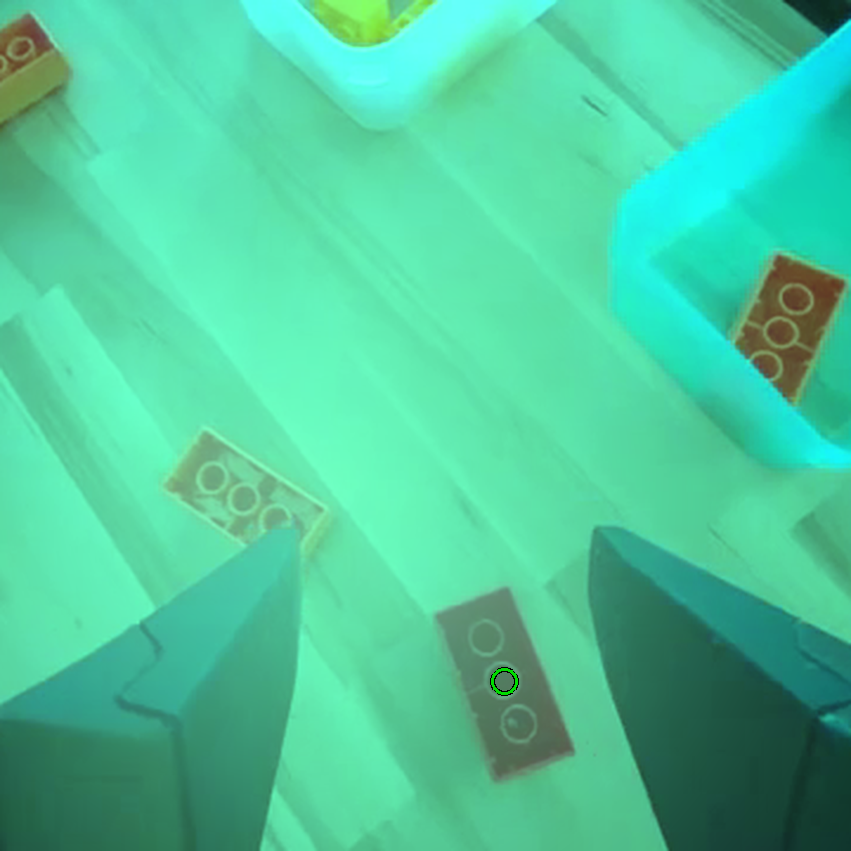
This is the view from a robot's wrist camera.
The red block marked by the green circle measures 32 millimetres across.
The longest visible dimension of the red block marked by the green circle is 65 millimetres.
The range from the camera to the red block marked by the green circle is 284 millimetres.
